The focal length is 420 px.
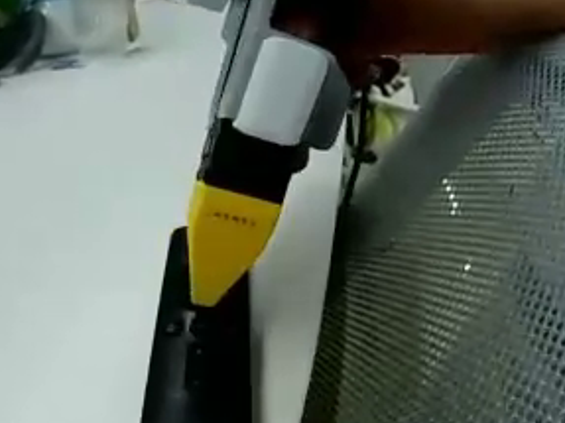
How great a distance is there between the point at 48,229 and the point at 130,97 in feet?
0.736

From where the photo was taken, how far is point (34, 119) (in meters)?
0.339

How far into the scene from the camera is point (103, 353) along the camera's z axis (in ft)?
0.482

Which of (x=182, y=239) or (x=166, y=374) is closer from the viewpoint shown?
(x=166, y=374)

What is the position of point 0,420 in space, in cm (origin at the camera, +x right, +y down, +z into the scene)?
(-10.2, 7.4, 11.2)

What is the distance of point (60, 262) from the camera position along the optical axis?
18.5 cm

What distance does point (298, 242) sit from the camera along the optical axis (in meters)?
0.224

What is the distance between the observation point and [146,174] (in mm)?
265

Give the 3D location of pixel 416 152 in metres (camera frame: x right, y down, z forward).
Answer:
(0.076, -0.035, 0.225)

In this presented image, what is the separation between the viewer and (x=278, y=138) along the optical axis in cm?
11.8

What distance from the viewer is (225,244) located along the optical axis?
0.136 metres

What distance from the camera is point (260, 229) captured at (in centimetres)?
13.5

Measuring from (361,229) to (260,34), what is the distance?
0.482 feet

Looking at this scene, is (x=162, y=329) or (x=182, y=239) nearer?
(x=162, y=329)

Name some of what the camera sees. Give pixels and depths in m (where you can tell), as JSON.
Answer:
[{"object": "clear container", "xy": [97, 4]}, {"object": "black remote", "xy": [193, 418], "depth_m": 0.115}]

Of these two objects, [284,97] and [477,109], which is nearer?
[284,97]

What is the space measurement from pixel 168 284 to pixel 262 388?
0.058 metres

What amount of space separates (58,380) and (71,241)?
0.089 metres
